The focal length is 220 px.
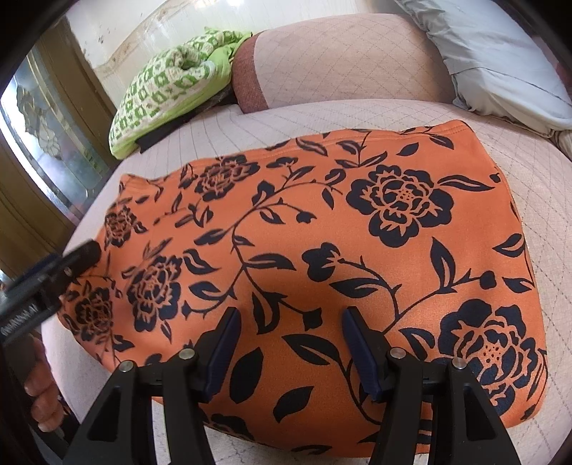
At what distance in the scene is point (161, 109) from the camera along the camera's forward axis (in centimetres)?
39.2

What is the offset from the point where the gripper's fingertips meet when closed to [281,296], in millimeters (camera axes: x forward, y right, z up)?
(0, -6, 10)

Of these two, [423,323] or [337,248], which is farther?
[337,248]

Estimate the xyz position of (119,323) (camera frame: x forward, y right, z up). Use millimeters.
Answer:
(156, -162, -68)

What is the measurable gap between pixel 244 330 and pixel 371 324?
0.074m

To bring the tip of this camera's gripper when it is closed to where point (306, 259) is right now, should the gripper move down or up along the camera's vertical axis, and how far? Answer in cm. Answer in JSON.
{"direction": "up", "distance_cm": 3.2}

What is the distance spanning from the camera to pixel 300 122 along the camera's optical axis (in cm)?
31.2

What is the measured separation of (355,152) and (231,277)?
15.0cm

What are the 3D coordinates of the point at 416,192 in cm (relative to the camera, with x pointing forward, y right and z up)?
(13.8, 9.3, 4.3)

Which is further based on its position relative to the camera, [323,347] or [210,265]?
[210,265]

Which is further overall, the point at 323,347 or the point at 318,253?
the point at 318,253

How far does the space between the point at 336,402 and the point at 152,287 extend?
0.551 feet

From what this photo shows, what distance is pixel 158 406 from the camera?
12.1 centimetres

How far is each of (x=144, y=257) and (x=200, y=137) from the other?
0.354m

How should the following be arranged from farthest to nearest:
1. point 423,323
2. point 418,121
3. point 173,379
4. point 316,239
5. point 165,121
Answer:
1. point 165,121
2. point 418,121
3. point 316,239
4. point 423,323
5. point 173,379

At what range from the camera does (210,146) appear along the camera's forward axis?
365 mm

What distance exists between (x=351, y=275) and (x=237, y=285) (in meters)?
0.072

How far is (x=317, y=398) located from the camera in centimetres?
9.1

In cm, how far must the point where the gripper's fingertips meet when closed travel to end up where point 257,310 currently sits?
2.0

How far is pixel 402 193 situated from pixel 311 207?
0.226ft

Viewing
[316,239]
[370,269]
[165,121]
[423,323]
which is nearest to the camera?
[423,323]

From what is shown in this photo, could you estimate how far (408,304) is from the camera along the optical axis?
0.352ft

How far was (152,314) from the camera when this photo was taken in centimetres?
15.1

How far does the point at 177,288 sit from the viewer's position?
6.10 inches

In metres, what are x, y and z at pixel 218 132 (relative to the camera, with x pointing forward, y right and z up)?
(0.407, -0.152, 0.257)

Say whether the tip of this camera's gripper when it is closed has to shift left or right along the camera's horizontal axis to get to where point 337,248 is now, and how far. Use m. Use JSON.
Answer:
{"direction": "right", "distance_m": 0.030}

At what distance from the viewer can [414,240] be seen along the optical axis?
0.401 feet
